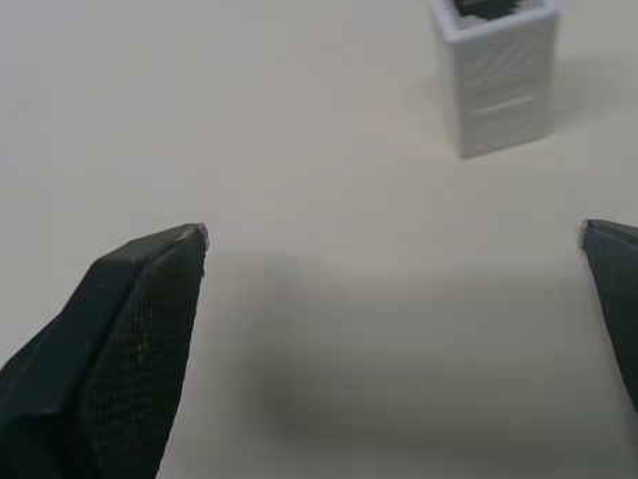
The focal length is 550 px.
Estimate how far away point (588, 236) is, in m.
0.093
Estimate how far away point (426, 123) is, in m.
0.125
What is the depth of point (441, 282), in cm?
10.1
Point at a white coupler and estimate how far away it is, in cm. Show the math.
Location: (493, 57)
Opposite edges: (444, 69), (556, 47)
Size in the image = √((556 - 444)² + (69 - 47)²) = 114 px
Physical size ≈ 2.0 cm
Depth = focal length · physical size / size in the image = 550 · 2.0 / 114 = 9.6 cm
